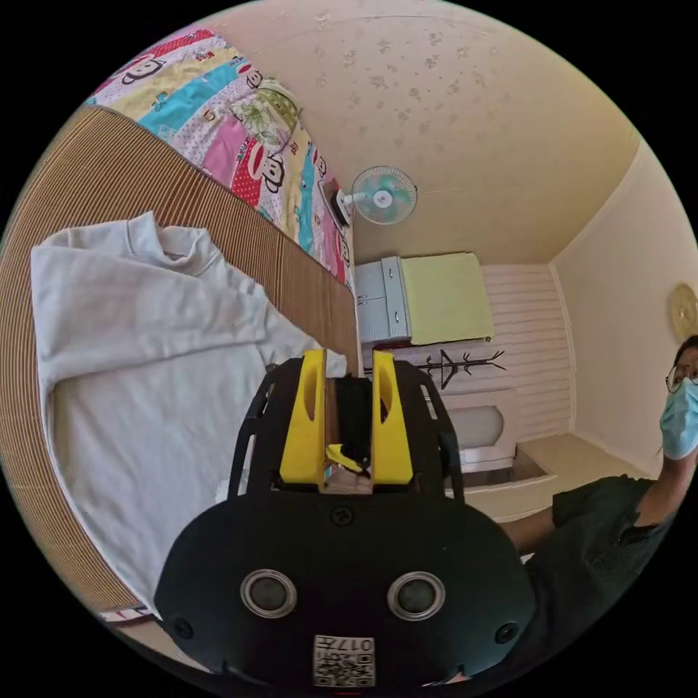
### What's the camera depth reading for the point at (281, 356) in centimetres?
55.6

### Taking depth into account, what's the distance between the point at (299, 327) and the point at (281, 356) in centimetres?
15.4

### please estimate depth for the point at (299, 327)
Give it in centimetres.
67.4

